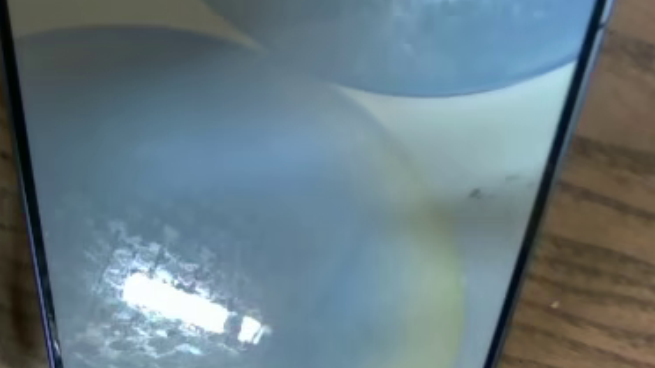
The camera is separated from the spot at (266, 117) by 7.8 cm.
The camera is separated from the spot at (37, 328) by 9.5 cm.
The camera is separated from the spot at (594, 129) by 9.4 cm.
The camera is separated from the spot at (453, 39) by 7.7 cm.
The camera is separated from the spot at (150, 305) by 8.8 cm.
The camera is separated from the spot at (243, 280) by 8.8 cm.
